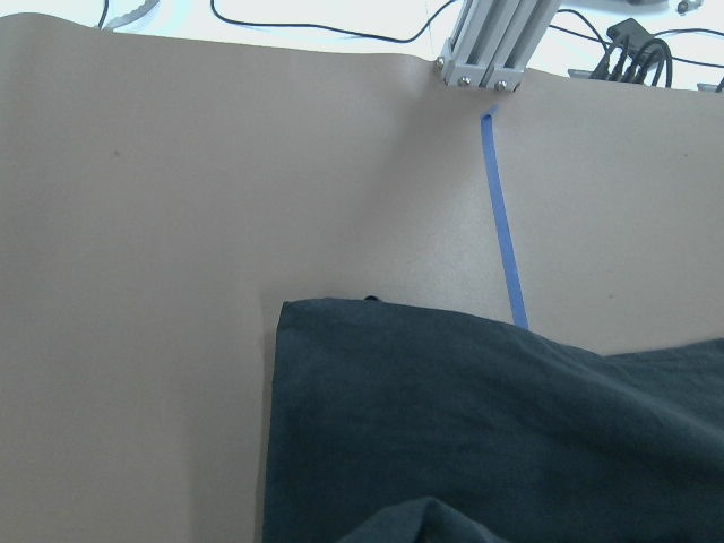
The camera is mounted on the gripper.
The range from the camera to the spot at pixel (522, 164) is 0.421m.
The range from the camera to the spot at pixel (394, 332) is 0.318m.
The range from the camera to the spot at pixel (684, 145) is 0.462m.
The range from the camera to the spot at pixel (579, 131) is 0.448m.
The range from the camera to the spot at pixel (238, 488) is 0.288m.
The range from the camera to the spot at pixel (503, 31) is 0.392m.
